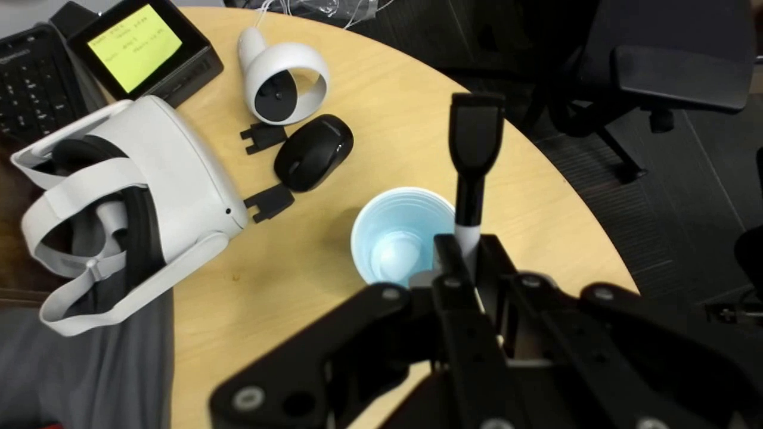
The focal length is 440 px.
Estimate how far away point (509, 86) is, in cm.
137.1
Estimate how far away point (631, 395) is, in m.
0.076
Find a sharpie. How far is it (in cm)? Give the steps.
Pixel: (471, 190)
Endpoints: (467, 258), (478, 94)
Size in the image = √((478 − 467)² + (258 − 94)²) = 164 px
Actual size ≈ 6.1 cm
Depth = focal length × actual size ÷ size in the image = 440 × 6.1 ÷ 164 = 16.4 cm
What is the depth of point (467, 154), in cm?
15.8
